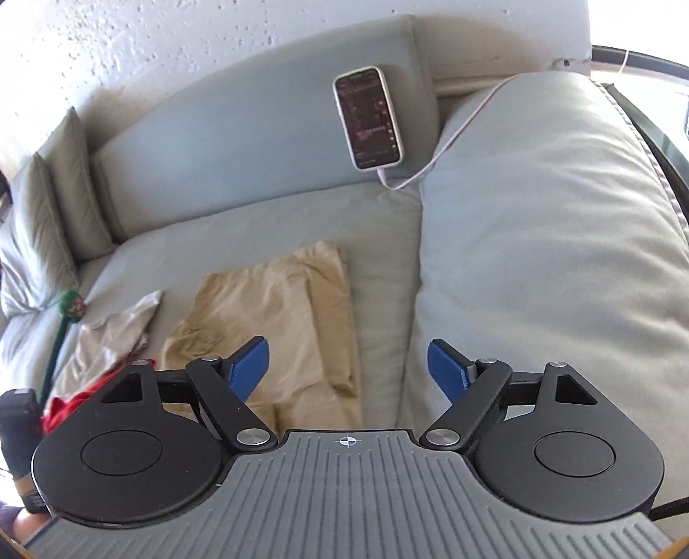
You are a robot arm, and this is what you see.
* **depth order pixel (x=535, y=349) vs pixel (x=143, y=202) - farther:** Pixel (x=143, y=202).
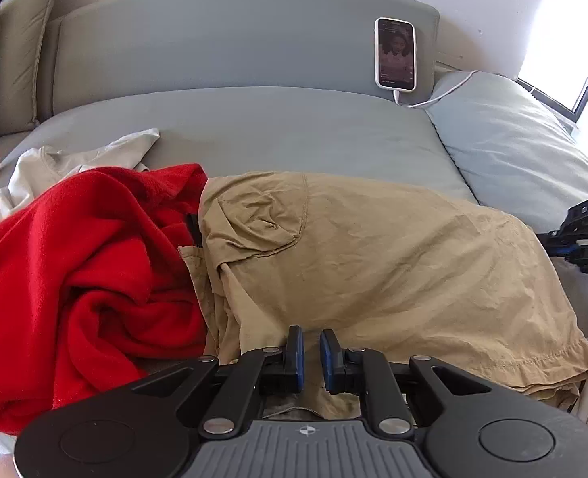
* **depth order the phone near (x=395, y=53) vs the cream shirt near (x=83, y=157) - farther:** The phone.
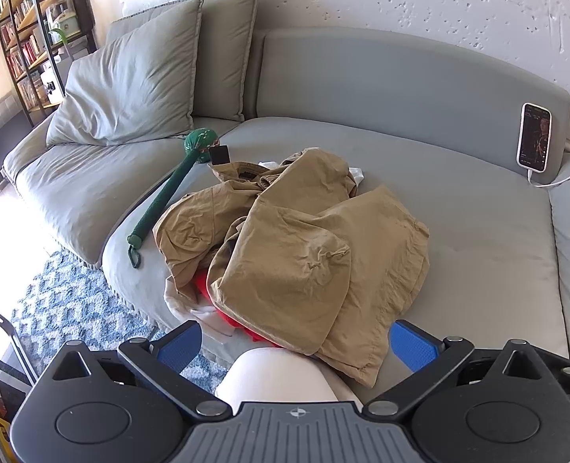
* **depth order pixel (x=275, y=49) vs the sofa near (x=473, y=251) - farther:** Pixel (x=275, y=49).
